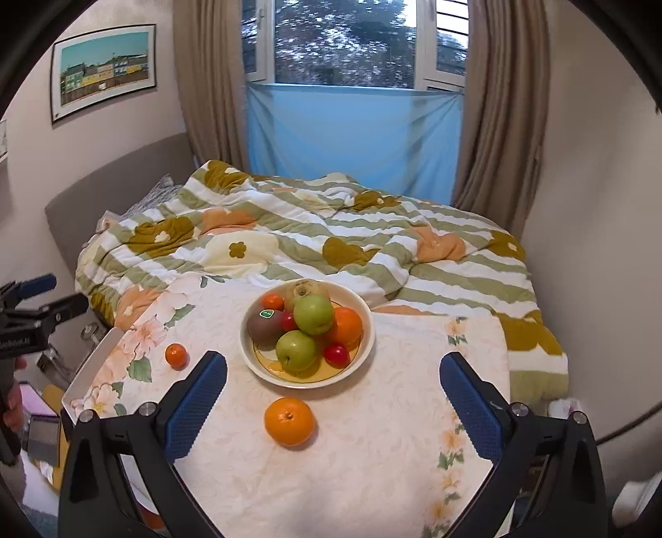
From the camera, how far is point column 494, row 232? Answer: Approximately 38.2 inches.
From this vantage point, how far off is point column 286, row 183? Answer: Approximately 53.1 inches.
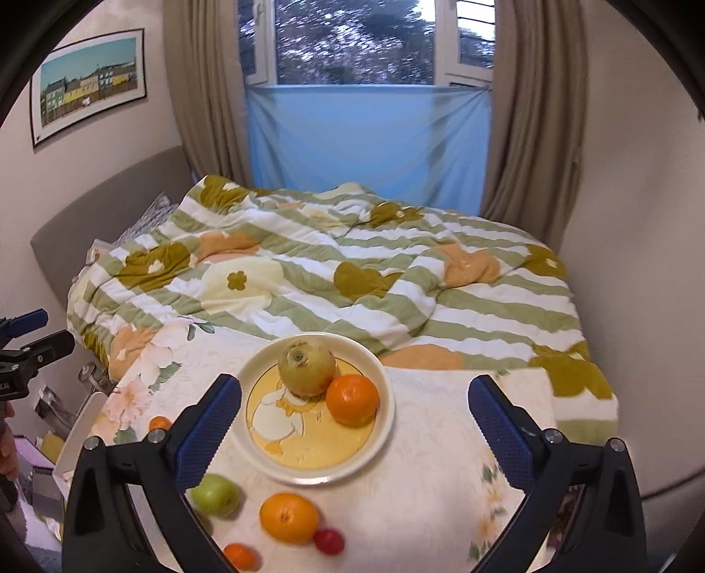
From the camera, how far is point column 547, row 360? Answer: Approximately 18.4 inches.
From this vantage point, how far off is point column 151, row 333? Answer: Approximately 25.9 inches.
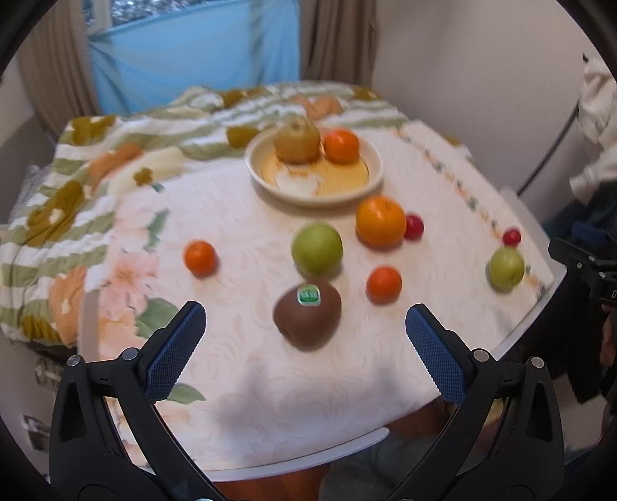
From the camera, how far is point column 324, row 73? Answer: Approximately 49.1 inches.
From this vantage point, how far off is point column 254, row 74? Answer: Approximately 49.0 inches.
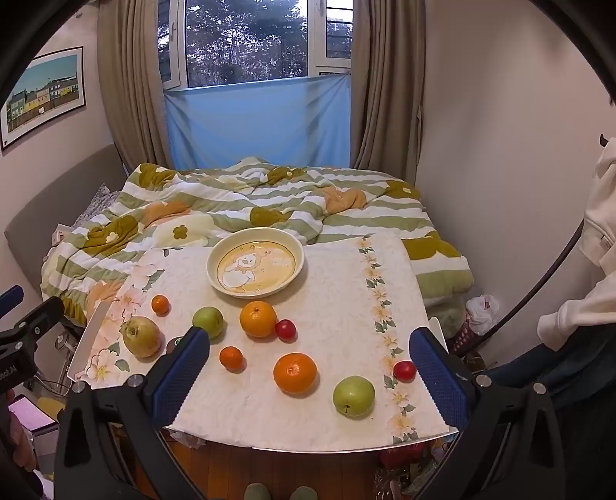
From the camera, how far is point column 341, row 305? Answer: Approximately 16.2 inches.
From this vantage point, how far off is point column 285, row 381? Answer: Approximately 10.9 inches.
